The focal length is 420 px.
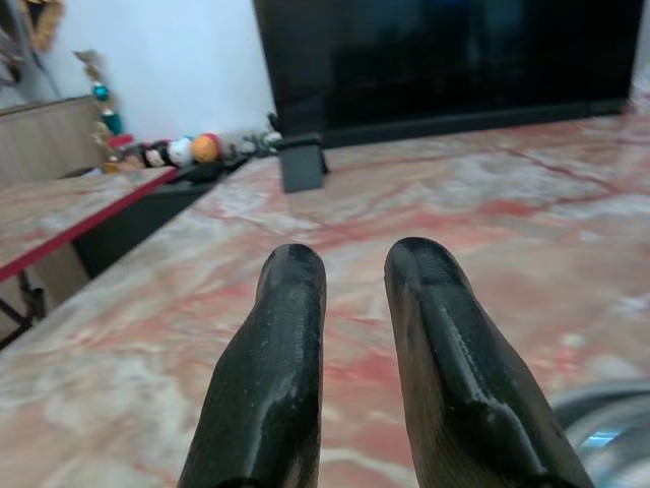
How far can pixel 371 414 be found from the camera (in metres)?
0.241

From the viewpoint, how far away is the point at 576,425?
170 mm

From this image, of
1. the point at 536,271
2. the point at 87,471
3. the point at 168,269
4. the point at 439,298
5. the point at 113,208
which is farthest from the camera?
the point at 113,208

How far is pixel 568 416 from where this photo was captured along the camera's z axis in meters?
0.175

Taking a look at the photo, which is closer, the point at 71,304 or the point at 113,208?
the point at 71,304

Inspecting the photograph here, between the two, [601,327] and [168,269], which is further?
[168,269]

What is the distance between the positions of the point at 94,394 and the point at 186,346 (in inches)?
2.80

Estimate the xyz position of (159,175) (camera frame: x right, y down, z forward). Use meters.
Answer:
(-0.376, -0.147, 0.927)

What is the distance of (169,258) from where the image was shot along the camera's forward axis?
498 mm

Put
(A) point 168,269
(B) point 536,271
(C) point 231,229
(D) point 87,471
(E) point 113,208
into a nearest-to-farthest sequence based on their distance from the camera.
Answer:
1. (D) point 87,471
2. (B) point 536,271
3. (A) point 168,269
4. (C) point 231,229
5. (E) point 113,208

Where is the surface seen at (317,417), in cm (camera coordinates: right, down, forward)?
(-0.1, 2.7, 6.2)

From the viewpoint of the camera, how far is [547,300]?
302 millimetres

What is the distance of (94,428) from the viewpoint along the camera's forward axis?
271 mm

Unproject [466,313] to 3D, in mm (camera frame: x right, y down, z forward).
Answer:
(24, 12, 70)

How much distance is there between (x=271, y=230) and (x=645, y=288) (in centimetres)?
37.7

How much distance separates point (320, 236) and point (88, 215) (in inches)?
19.56

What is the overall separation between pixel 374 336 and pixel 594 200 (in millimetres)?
302

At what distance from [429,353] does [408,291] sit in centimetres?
2.0

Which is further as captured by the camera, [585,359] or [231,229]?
[231,229]

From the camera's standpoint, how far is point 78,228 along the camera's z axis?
0.713 m

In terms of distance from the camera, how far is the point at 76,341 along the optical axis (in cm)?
37.2

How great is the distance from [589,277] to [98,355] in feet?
1.331

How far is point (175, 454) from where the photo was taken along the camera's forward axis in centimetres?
24.1
